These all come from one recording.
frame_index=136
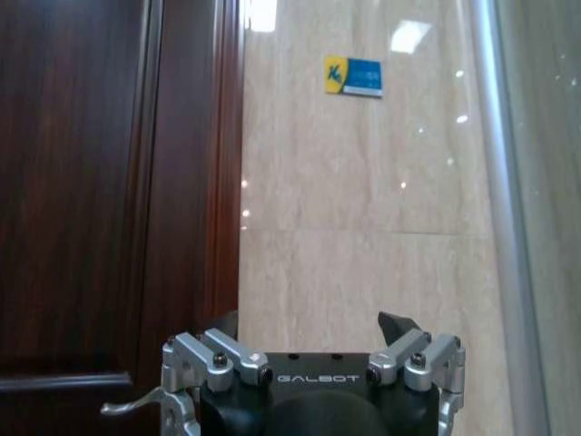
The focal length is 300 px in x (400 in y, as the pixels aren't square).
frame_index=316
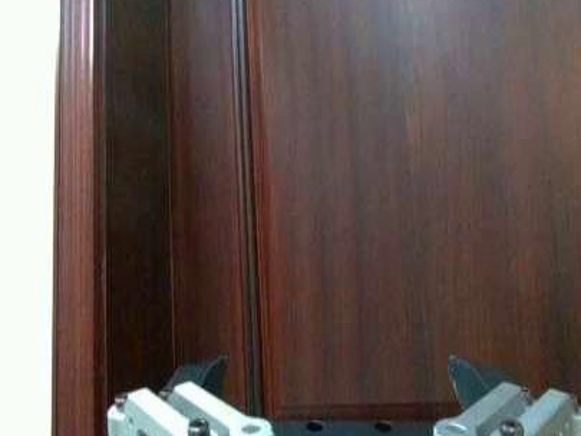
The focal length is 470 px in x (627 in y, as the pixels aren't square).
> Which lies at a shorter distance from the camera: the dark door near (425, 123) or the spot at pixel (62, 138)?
The dark door near (425, 123)
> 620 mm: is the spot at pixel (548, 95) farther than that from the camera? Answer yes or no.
No
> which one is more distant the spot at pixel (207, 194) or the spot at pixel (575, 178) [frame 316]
The spot at pixel (207, 194)
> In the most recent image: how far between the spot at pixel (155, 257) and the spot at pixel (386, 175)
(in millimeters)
Around 308 mm
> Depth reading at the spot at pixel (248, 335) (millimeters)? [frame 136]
Around 552 mm
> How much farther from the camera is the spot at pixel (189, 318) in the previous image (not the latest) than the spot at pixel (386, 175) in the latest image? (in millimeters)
99 mm
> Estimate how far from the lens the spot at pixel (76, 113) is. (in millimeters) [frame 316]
Around 582 mm
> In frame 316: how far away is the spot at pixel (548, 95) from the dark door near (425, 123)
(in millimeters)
Around 110 mm
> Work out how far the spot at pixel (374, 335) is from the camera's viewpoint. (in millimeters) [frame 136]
Around 592 mm
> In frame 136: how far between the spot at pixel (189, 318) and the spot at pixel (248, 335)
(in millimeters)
Around 120 mm
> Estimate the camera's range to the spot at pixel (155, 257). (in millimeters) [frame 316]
Around 605 mm
